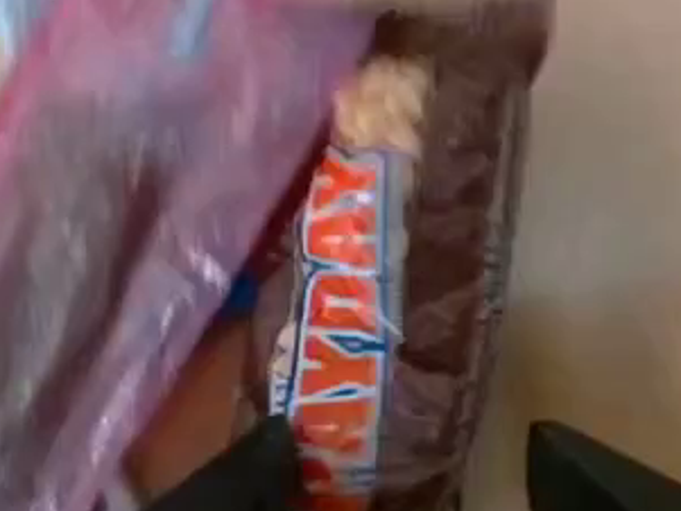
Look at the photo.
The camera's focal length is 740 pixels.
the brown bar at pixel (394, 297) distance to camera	10.2 centimetres
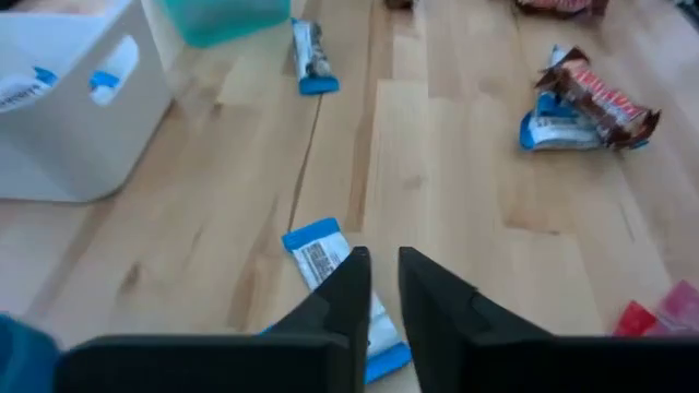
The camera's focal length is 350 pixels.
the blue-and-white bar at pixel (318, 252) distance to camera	19.9 centimetres
